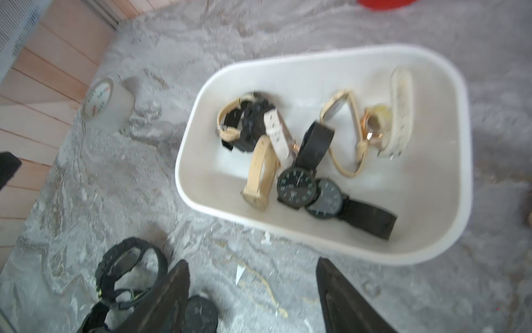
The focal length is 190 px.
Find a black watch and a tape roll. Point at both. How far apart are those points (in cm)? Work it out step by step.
Black watch: pixel (331, 205), depth ≈ 19.0 cm
Tape roll: pixel (109, 101), depth ≈ 36.3 cm
Offset across the image ≈ 39.3 cm
Depth offset = 36.3 - 19.0 = 17.3 cm
Total distance = √(offset across the image² + depth offset²) = √(39.3² + 17.3²) = 42.9 cm
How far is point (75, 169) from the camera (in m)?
0.423
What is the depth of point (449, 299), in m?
0.150
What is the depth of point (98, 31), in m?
0.551
